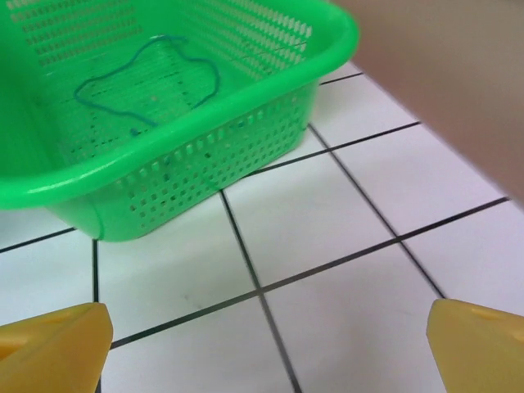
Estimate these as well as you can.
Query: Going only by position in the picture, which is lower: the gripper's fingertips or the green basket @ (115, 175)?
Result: The gripper's fingertips.
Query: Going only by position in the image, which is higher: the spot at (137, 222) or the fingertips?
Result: The spot at (137, 222).
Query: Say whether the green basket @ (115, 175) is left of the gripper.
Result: Yep.
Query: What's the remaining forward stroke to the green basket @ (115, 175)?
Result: About 6.8cm.
